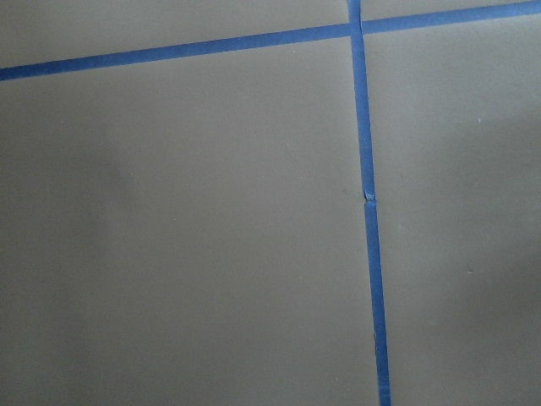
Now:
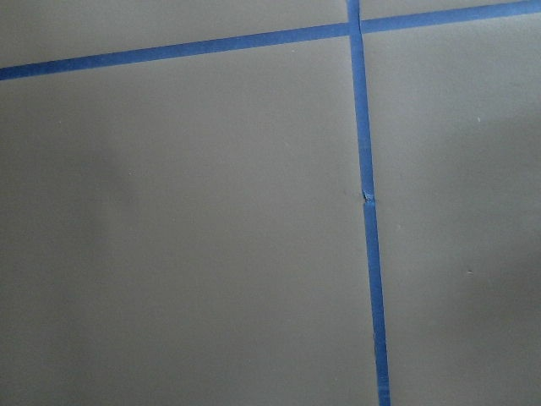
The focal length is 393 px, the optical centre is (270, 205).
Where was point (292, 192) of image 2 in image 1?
[293, 192]
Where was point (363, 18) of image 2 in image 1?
[363, 18]
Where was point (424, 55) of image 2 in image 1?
[425, 56]
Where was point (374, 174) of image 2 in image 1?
[375, 174]
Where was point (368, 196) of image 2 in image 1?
[368, 196]
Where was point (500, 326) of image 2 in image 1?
[500, 326]
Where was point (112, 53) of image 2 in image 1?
[114, 54]
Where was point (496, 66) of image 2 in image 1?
[497, 67]
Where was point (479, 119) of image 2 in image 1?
[480, 120]
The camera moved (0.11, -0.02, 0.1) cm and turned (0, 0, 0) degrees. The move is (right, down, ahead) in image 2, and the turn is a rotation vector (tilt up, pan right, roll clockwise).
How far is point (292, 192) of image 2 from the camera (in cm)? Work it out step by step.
In image 1: (293, 192)
Lens distortion: small
Corrected for the turn = (293, 192) rotated by (0, 0, 0) degrees = (293, 192)
Shift in x = 293 - 292 = 1 px, too small to triangulate
Depth ≈ 32.2 cm
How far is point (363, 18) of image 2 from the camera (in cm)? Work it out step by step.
In image 1: (363, 18)
Lens distortion: small
Corrected for the turn = (363, 18) rotated by (0, 0, 0) degrees = (363, 18)
Shift in x = 363 - 363 = 0 px, too small to triangulate
Depth ≈ 30.4 cm
